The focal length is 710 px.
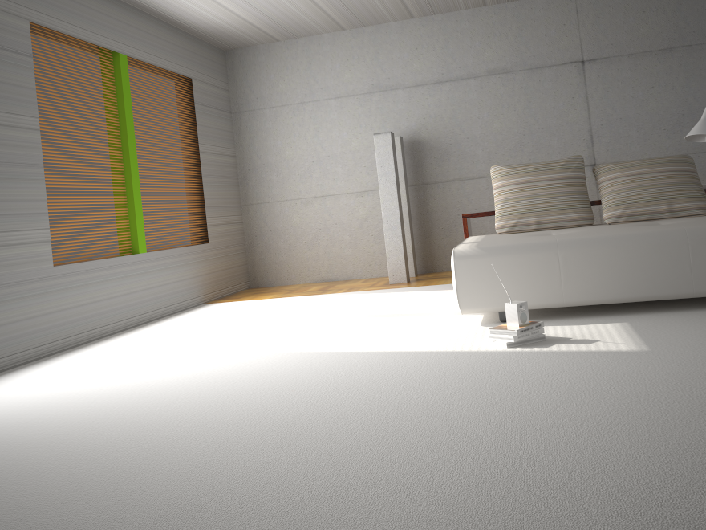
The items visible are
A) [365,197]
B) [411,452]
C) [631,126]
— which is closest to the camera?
[411,452]

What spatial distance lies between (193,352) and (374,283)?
3.66 metres

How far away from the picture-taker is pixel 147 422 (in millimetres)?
3227

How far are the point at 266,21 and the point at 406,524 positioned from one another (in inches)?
279

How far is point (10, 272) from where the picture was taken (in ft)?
16.7

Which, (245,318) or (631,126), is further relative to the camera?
(631,126)

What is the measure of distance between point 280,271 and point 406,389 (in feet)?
19.9

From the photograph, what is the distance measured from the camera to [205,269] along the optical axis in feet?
26.7

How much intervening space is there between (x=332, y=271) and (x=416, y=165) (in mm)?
1724

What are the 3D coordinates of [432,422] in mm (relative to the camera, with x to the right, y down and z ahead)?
(301, 596, 2767)

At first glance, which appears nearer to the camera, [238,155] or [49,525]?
[49,525]

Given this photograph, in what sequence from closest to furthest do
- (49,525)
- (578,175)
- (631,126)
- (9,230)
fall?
(49,525) < (9,230) < (578,175) < (631,126)

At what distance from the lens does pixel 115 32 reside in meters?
6.61

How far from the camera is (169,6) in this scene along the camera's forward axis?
23.3 feet

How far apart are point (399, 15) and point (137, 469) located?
22.8 feet

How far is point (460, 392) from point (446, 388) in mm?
106

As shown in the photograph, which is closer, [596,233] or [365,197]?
[596,233]

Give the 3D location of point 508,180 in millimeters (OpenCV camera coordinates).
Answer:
(1325, -722, 6004)

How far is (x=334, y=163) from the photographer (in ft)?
29.3

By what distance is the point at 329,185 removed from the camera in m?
8.97

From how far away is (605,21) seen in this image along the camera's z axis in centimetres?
801

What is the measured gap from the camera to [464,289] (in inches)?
185

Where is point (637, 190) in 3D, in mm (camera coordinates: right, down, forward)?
(2248, -586, 5566)
